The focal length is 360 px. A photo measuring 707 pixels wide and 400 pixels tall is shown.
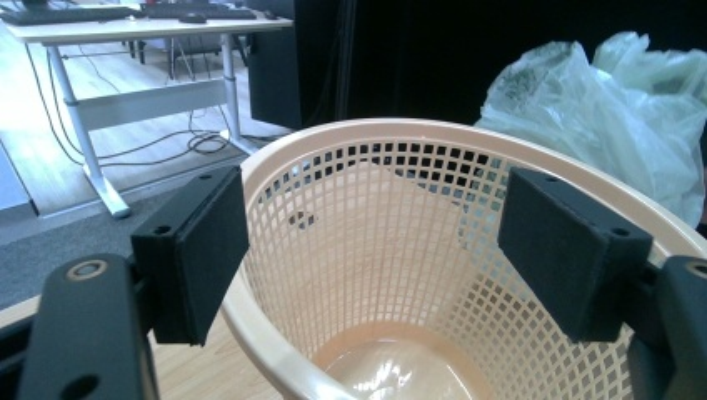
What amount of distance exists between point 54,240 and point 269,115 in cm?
120.2

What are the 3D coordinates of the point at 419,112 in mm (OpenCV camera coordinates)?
(296, -397, 1633)

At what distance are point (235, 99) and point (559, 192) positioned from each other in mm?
2136

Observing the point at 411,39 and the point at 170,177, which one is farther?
the point at 170,177

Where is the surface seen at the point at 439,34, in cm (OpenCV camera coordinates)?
(33.8, -65.7, 142.4)

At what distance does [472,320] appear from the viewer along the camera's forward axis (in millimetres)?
361

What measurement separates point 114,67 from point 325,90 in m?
2.38

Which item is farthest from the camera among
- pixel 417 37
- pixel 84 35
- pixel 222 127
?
pixel 222 127

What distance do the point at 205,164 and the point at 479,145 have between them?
1.91 m

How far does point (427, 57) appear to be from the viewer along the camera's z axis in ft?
4.94

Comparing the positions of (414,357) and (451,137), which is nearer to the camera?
(451,137)

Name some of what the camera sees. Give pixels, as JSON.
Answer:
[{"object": "bag", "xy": [617, 107]}]

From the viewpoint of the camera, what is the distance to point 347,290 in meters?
0.37

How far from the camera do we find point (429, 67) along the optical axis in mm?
1514

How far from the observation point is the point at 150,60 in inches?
133.34

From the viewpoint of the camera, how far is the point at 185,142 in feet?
7.07

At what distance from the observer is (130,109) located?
1690mm

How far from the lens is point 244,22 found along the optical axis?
5.055 ft
